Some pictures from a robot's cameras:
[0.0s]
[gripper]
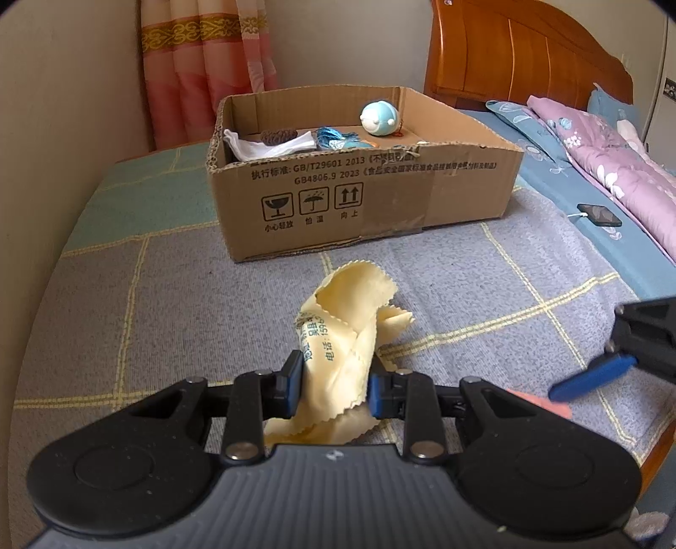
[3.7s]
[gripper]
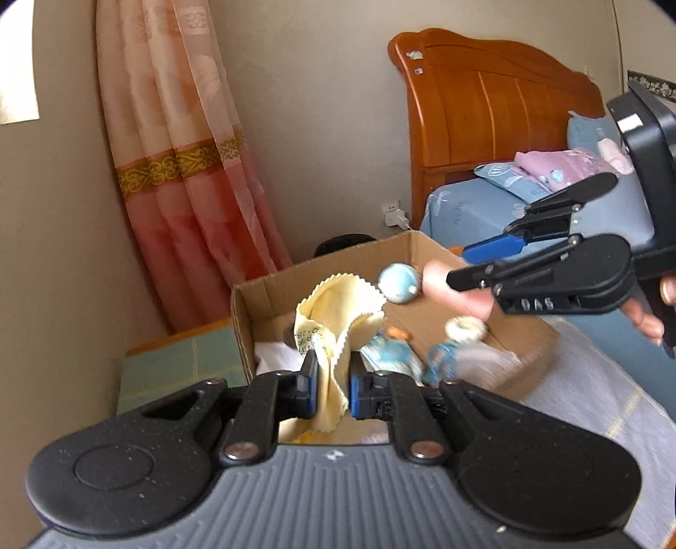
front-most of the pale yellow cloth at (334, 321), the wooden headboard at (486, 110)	the pale yellow cloth
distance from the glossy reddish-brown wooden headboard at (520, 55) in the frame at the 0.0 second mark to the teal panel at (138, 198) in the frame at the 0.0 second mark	144cm
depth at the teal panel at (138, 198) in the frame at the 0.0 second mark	29cm
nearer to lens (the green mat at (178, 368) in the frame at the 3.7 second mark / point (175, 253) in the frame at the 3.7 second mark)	the green mat at (178, 368) in the frame at the 3.7 second mark
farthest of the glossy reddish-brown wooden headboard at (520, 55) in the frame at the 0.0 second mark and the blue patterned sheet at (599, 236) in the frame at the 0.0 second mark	the glossy reddish-brown wooden headboard
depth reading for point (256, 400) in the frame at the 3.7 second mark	9cm
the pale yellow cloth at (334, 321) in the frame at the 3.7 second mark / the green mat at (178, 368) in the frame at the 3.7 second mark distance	29cm
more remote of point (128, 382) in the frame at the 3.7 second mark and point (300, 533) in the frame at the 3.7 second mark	point (128, 382) in the frame at the 3.7 second mark
